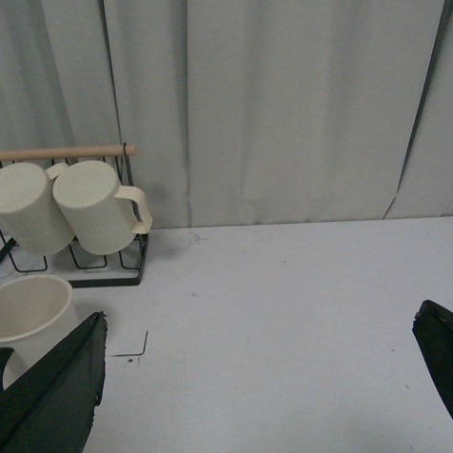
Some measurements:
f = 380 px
Input: Before grasping the cup at (27,314), what lateral and vertical alignment move is needed? Measure in mm. Digits only. Count right and down as positive.
Output: -217, 221
Input: how far do I still have to push forward to be even with the cup at (27,314)
Measure in mm. Digits only.
Output: 237
Input: Please report the distance between the fingertips and the white mug at (16,195). Measure in mm. Digits only.
Output: 405
